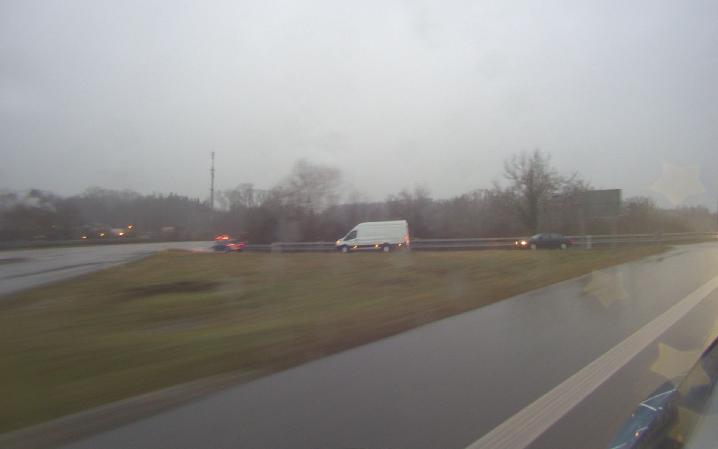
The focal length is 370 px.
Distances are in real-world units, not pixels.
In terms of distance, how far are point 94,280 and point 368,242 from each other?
827 inches

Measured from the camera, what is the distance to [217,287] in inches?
407

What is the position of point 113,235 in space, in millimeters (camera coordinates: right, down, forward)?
(-38397, 2433, 59277)

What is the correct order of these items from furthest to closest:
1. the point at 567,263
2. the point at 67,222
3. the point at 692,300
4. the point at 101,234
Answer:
the point at 101,234 → the point at 67,222 → the point at 567,263 → the point at 692,300

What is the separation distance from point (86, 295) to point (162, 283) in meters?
2.01

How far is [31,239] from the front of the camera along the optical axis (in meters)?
41.8

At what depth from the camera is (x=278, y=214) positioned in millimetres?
49671

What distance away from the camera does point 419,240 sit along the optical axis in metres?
35.1

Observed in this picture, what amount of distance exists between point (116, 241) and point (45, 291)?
5614 centimetres

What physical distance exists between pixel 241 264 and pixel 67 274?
6.83 m

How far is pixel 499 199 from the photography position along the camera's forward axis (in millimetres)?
45348

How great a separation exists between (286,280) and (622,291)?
28.0ft

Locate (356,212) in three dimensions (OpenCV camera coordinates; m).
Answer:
(0.31, -0.81, 42.31)

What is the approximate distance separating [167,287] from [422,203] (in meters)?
36.1

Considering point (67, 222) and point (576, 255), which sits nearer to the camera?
point (576, 255)

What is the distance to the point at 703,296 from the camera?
778 cm

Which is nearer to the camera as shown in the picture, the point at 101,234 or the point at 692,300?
the point at 692,300

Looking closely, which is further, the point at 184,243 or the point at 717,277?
the point at 184,243

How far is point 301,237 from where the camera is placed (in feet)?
147

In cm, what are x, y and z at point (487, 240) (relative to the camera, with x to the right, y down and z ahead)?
(1362, 194, 3805)

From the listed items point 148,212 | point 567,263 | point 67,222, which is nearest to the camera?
point 567,263

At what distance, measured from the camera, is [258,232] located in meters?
52.8

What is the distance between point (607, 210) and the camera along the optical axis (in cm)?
2421
